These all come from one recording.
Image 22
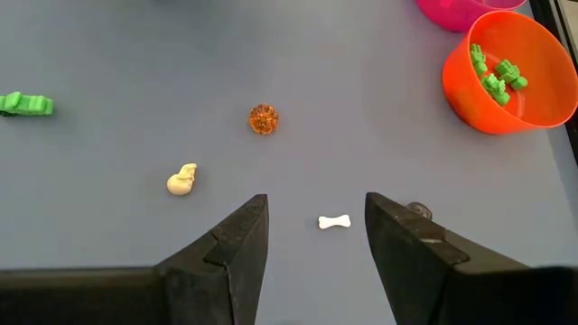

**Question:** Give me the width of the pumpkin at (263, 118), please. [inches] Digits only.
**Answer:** 0.9

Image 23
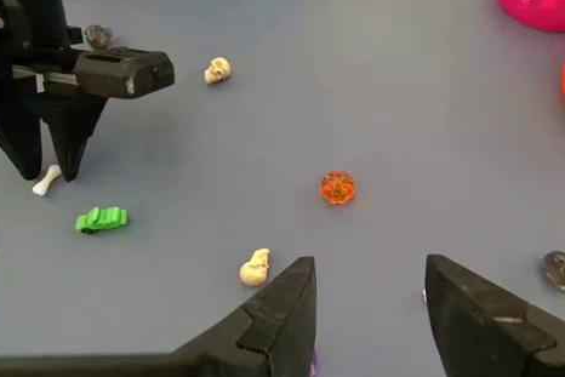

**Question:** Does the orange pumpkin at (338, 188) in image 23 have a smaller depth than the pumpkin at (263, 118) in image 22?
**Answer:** no

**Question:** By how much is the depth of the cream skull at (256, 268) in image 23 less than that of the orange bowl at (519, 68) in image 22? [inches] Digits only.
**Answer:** 2.5

